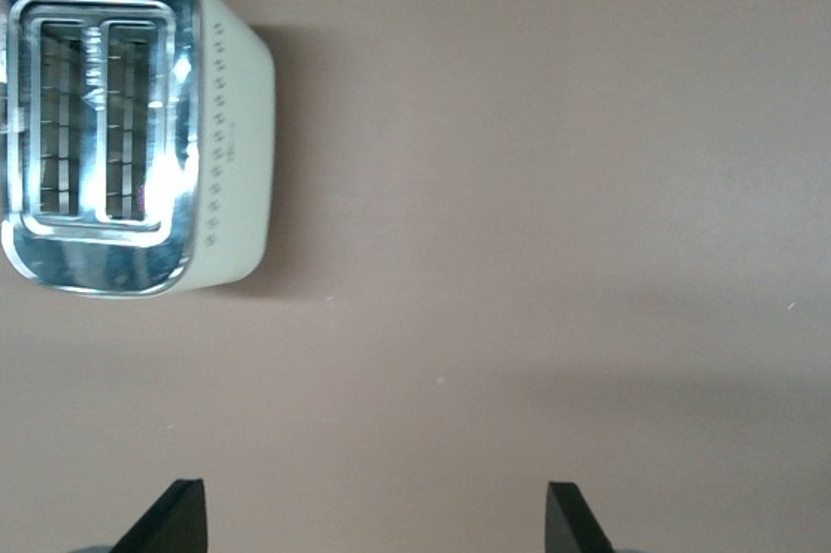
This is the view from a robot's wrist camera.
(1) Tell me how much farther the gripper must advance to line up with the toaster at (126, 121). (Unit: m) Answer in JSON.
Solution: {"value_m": 0.295}
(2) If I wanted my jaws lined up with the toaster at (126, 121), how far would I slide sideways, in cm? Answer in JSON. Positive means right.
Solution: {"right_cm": -21.1}
